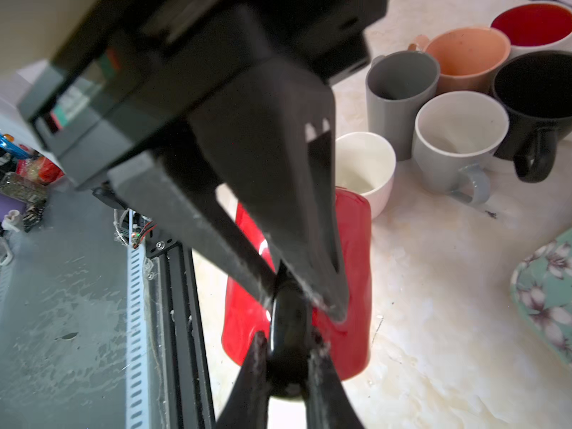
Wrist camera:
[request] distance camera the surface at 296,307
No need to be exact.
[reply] Roughly 8cm from the viewpoint.
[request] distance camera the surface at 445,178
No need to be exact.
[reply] Roughly 27cm from the viewpoint.
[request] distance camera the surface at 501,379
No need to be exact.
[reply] Roughly 24cm from the viewpoint.
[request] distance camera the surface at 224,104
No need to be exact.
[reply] Roughly 5cm from the viewpoint.
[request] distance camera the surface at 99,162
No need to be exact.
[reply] Roughly 6cm from the viewpoint.
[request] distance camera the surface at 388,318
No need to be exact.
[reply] Roughly 29cm from the viewpoint.
